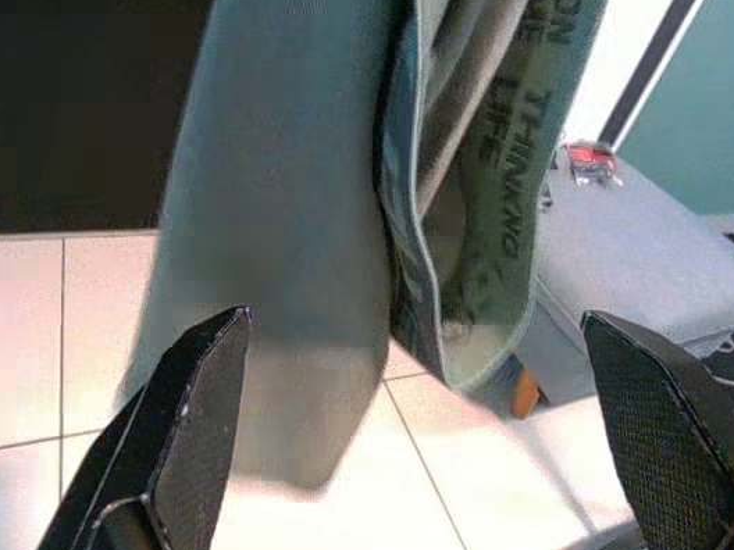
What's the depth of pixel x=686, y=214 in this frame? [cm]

103.8

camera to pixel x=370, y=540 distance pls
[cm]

81.8

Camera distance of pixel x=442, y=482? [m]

0.908

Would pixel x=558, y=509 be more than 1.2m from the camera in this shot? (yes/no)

no

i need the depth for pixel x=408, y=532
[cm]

84.0

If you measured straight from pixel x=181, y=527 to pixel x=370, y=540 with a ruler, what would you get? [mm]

819

